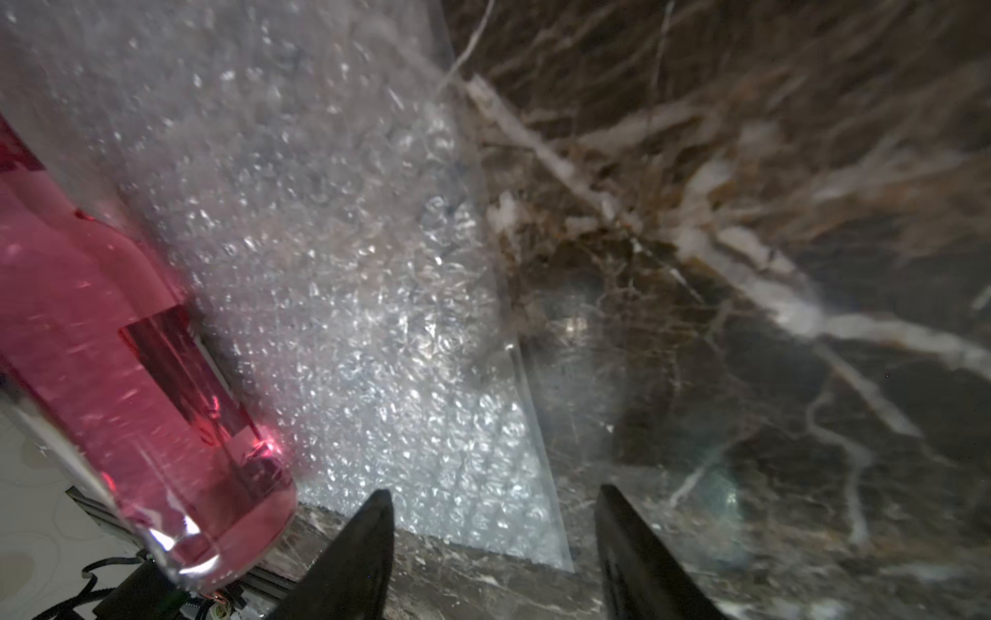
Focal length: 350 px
I'm teleoperating. How do I nudge the gripper in its own frame to get to the bottle, in inches? Answer: Left 5.6 in; up 0.7 in; forward 1.7 in.
fingertips to the bubble wrap sheet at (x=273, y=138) under 2 in? Answer: Nope.
